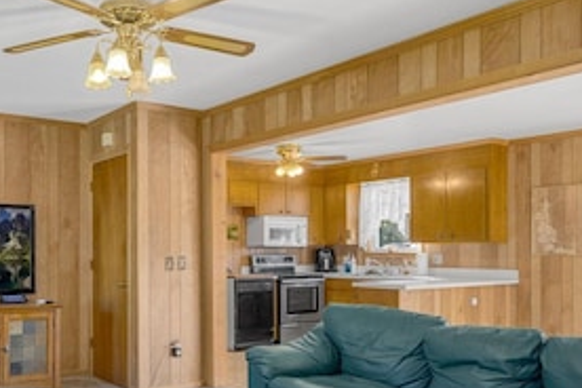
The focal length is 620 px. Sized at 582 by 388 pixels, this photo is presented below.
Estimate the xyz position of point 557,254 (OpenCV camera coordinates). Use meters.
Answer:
(2.50, 0.62, 6.68)

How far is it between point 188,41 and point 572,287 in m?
5.03

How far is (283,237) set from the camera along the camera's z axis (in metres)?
7.52

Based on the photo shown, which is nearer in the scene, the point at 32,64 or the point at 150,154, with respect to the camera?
the point at 32,64

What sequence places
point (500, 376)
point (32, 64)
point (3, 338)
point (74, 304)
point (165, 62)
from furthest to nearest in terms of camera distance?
point (74, 304) > point (3, 338) > point (32, 64) > point (500, 376) > point (165, 62)

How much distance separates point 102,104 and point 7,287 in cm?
179

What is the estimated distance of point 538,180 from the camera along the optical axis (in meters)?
6.87

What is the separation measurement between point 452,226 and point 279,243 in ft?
6.14

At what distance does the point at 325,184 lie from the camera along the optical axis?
27.4 feet

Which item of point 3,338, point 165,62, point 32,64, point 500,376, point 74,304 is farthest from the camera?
point 74,304

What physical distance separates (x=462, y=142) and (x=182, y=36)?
186 inches

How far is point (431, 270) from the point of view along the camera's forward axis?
7.72 meters

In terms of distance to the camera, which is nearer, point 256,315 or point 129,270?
point 129,270

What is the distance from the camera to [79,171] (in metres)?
5.82

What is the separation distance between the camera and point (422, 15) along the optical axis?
3.57 m

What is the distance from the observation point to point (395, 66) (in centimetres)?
404

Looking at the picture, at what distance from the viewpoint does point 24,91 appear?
4.61 metres

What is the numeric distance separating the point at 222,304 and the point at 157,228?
93cm

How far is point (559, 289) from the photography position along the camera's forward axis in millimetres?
6648

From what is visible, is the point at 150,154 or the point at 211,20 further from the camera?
the point at 150,154

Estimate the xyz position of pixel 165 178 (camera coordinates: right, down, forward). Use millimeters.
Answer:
(-1091, -134, 5280)

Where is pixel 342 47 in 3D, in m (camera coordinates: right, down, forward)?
(0.27, -0.87, 3.99)

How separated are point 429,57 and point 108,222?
3.07m
